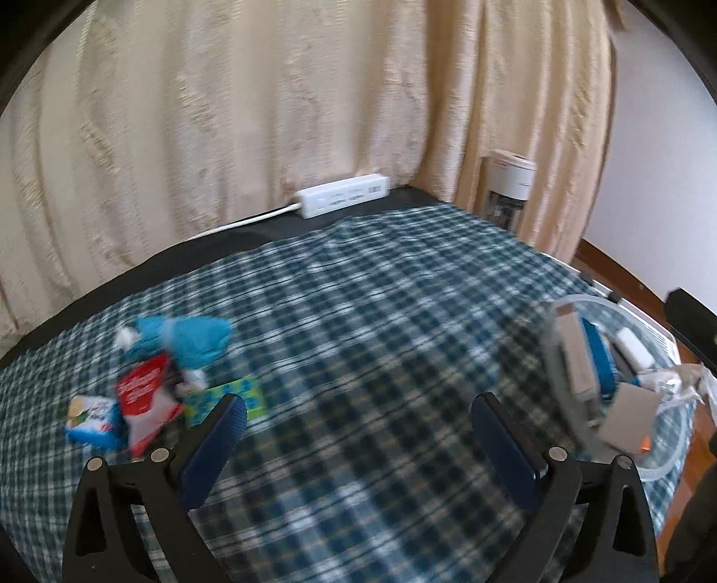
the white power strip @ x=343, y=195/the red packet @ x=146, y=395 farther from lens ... the white power strip
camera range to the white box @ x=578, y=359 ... 161 millimeters
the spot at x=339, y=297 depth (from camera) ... 289 millimeters
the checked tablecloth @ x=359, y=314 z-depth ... 270 millimeters
